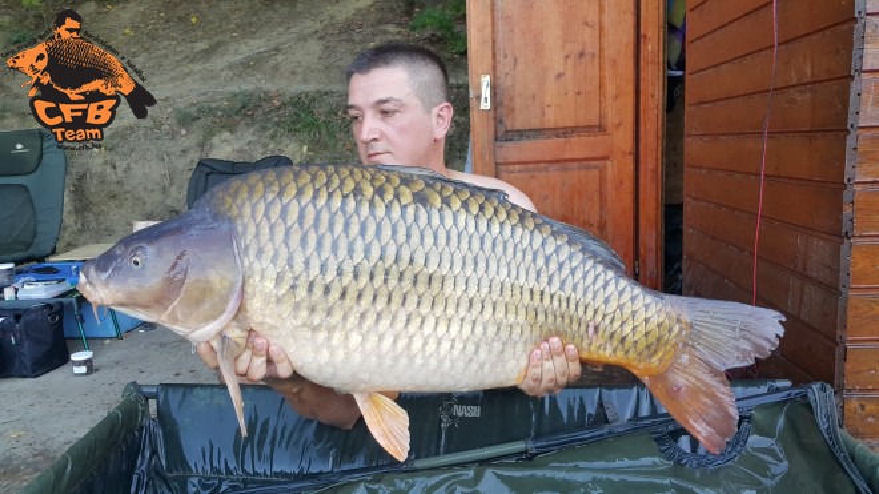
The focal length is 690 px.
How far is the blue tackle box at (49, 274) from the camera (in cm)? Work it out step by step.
Edges: (15, 272), (79, 273)
Real size: about 35.0 cm
Apparent size = sqrt((79 - 15)^2 + (273 - 272)^2) = 64 px
Depth = focal length * real size / apparent size = 690 * 35.0 / 64 = 377.3 cm
